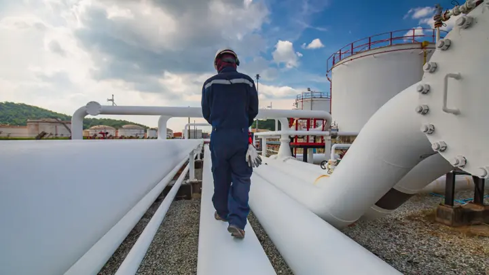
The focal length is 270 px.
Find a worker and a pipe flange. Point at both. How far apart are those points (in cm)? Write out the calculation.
Worker: pixel (231, 139), depth ≈ 260.4 cm
Pipe flange: pixel (460, 93), depth ≈ 199.5 cm
Difference in the image plane ≈ 177.1 cm
Depth difference = 260.4 − 199.5 = 60.9 cm
Total distance = √(difference in the image plane² + depth difference²) = √(177.1² + 60.9²) = 187.3 cm
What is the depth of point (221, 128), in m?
2.647
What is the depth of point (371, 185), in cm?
289.8
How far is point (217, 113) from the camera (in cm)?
265.8
